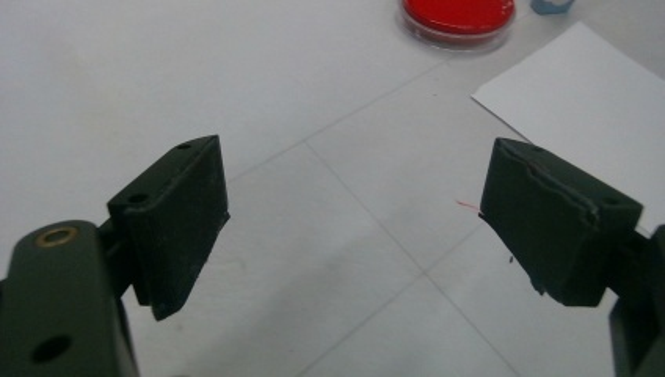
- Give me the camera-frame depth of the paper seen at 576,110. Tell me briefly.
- Roughly 20 cm.
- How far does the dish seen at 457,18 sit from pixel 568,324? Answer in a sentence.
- They're about 19 cm apart.
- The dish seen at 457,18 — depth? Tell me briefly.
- Roughly 22 cm from the viewpoint.
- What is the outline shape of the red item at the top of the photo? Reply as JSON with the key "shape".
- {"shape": "round"}
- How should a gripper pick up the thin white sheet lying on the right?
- Gently, by an edge or corner
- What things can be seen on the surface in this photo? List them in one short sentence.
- There is a round clear container with red contents, a white sheet, and part of a small blue object.
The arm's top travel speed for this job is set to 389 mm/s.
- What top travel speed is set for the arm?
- 389 mm/s
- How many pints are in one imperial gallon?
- 8 pints
